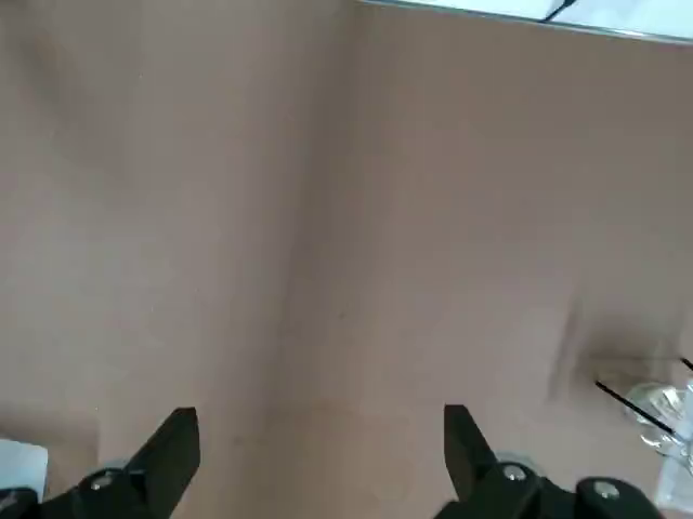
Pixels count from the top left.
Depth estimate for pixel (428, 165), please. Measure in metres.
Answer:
around 0.509 metres
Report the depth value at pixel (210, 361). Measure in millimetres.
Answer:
around 559 millimetres
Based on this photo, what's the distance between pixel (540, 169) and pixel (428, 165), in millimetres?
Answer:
around 133 millimetres
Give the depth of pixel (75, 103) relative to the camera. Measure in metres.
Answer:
around 0.541 metres
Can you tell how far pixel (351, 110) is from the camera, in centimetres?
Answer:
around 51.1 centimetres
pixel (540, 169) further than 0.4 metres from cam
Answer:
yes
